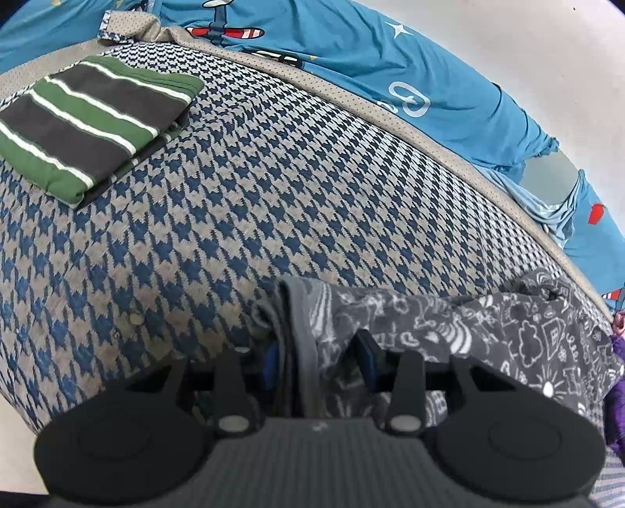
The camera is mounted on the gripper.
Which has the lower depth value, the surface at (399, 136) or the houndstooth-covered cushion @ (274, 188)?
The houndstooth-covered cushion @ (274, 188)
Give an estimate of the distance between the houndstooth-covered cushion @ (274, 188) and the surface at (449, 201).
Approx. 0.244 m
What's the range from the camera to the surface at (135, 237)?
Approx. 0.168 m
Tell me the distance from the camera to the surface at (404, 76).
Approx. 0.390 m
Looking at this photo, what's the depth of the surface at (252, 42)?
Approx. 0.388 m
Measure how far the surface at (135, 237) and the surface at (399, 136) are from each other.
Approx. 0.405 m
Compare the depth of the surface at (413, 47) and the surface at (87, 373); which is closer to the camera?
The surface at (87, 373)
